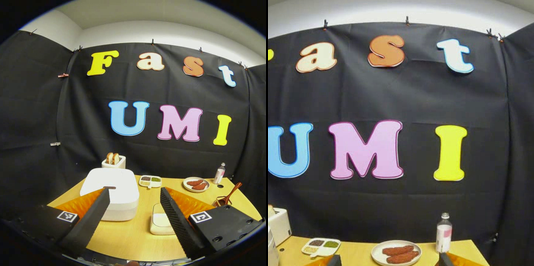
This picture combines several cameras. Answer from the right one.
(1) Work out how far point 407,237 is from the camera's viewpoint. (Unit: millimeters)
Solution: 880 millimeters
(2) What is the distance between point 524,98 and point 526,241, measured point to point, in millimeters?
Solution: 880 millimeters
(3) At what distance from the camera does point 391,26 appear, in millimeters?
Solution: 1070 millimeters
